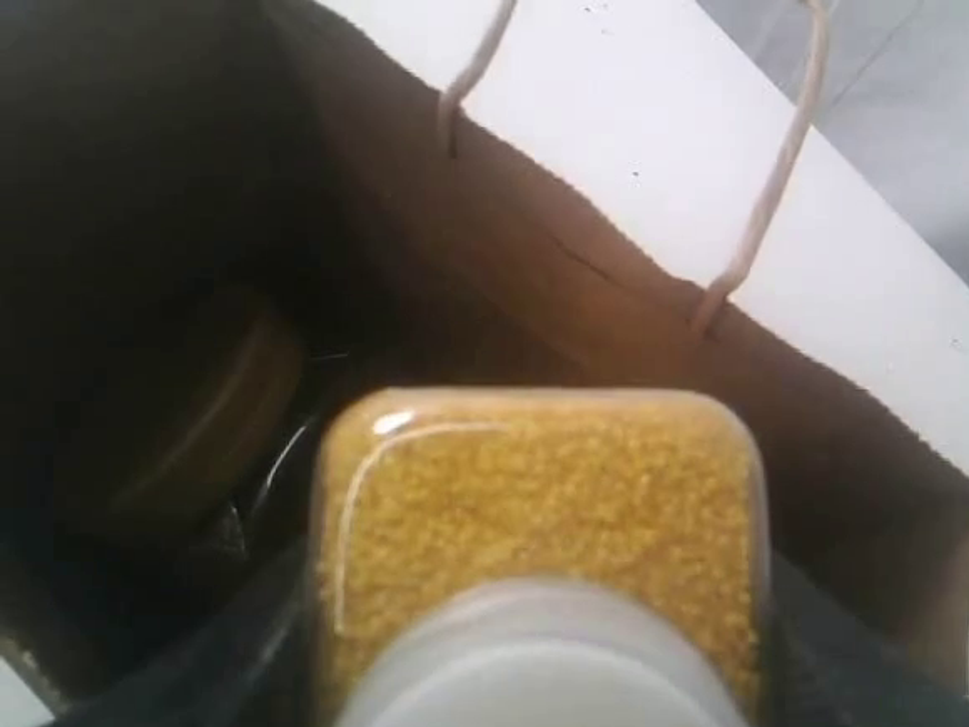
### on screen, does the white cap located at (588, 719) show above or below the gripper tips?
below

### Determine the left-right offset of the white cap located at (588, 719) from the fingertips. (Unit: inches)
right: 0.2

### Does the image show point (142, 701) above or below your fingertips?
below

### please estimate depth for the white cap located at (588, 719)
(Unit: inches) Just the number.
2.7

